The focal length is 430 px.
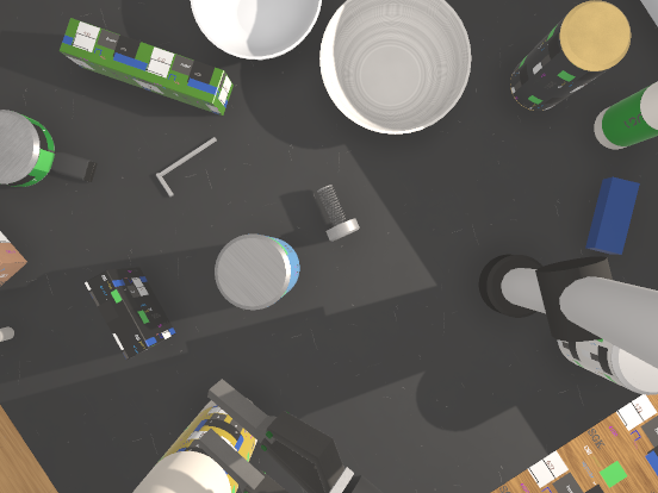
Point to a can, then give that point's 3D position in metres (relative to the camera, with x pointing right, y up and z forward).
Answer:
(10, 149), at (-0.363, 0.110, 0.492)

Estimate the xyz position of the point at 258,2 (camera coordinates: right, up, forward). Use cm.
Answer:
(-8.5, 29.3, 52.0)

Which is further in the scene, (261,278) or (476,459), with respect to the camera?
(476,459)

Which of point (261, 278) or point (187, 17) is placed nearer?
point (261, 278)

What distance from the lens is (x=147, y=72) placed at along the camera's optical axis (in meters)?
0.481

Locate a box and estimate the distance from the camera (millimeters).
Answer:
(147, 67), 481 millimeters

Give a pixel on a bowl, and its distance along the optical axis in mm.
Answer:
[255,7], 520 mm

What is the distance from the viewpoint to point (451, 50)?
0.492 m

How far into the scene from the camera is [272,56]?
0.479 m

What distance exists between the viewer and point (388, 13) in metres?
0.500

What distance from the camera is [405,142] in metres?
0.519

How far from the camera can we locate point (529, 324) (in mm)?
514

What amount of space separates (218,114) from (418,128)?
241mm

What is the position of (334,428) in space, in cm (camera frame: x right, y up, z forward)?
(0.7, -22.2, 51.6)

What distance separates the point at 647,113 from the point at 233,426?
529 millimetres

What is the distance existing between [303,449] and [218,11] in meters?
0.493

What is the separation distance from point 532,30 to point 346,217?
319 millimetres

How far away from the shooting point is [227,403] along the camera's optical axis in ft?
0.900

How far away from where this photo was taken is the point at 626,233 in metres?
0.494
